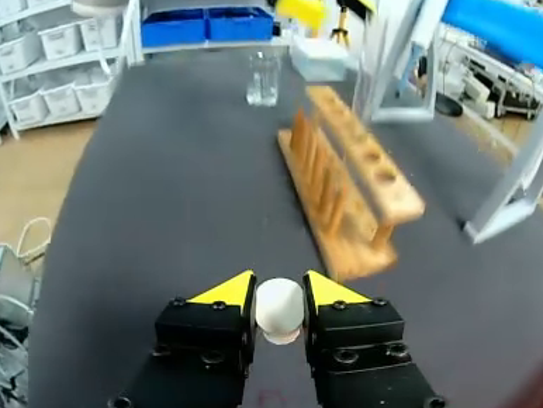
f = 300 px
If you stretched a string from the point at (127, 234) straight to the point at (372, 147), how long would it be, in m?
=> Around 0.268 meters
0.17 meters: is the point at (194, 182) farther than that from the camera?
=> Yes
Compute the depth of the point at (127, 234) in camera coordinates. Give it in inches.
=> Around 11.4 inches
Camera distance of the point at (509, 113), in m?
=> Around 2.463 meters
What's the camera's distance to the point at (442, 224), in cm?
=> Around 31.7 centimeters
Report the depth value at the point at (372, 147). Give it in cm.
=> Around 27.7 centimeters
